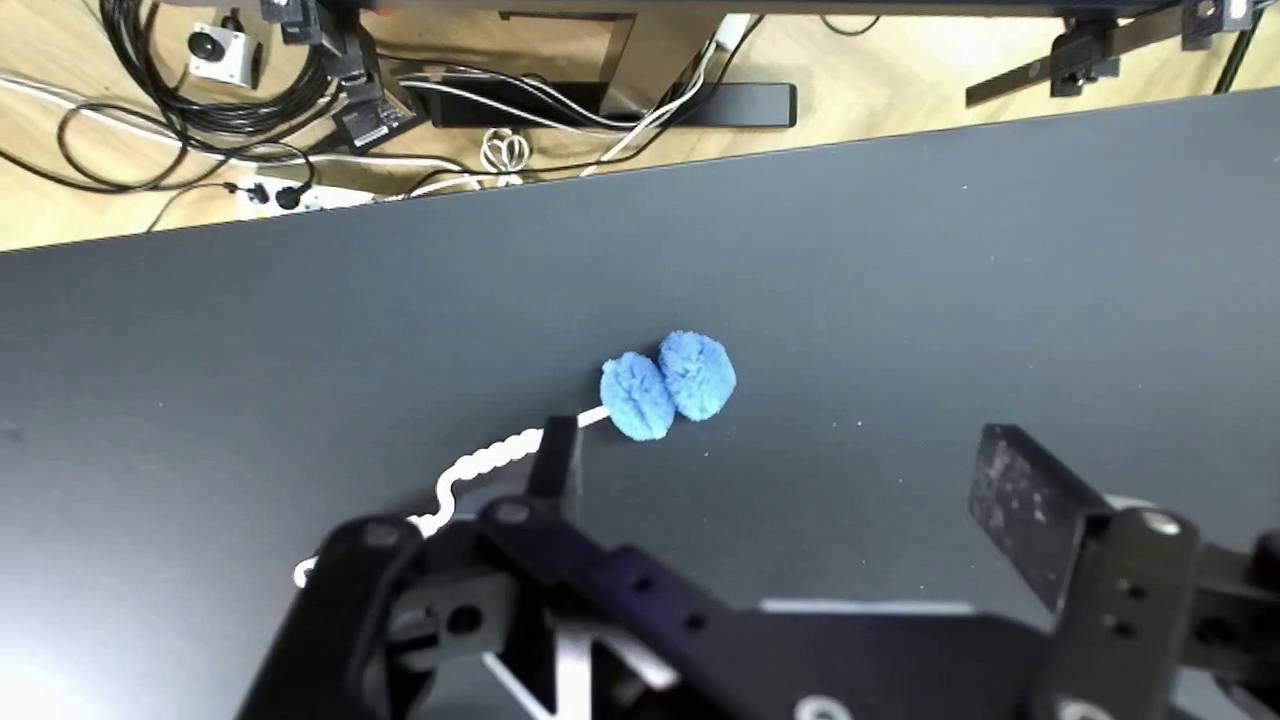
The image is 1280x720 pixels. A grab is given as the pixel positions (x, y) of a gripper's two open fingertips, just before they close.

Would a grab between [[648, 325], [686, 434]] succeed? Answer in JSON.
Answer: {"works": true}

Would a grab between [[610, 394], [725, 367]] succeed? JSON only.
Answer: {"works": false, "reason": "too_narrow"}

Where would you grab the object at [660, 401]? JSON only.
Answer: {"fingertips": [[645, 334], [685, 431]]}

